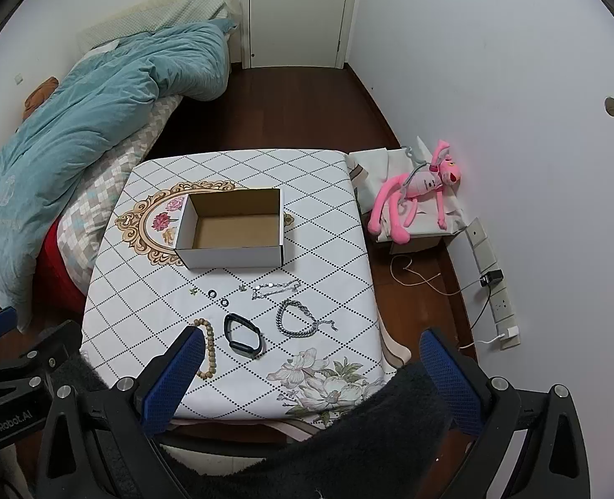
The point at column 288, row 360 nearer to the lens than the point at column 326, row 288? True or false? True
Which is farther away in this picture, the point at column 361, row 364 or the point at column 339, row 55? The point at column 339, row 55
How much more remote from the camera is the point at column 268, row 212 than the point at column 417, row 382 in cm? No need to be exact. Write numbers in words. Nineteen centimetres
Less than 60 centimetres between the lens and the point at column 261, row 404? True or false? True
Give an estimate of the distance between the point at column 361, row 364 and the point at column 261, row 404. Report lengths in cm. No need to be exact. Write numbers in words. Seventeen centimetres
Distance from the point at column 288, row 360 to the point at column 339, row 55 in cm? No need to be exact. Write numbers in words. Two hundred forty-nine centimetres
